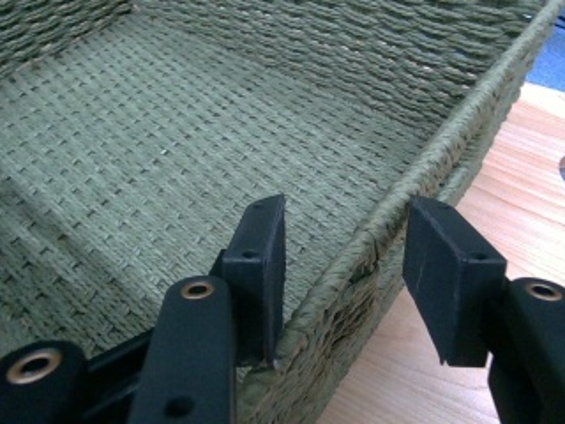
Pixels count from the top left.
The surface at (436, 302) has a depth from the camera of 80 millimeters.
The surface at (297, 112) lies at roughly 298 millimeters from the camera.
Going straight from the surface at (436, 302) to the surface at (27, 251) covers 243 millimeters.
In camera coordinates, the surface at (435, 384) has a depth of 177 millimeters.
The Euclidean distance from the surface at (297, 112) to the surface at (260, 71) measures 66 millimeters.
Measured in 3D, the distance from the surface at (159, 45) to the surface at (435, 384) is 363 millimeters.
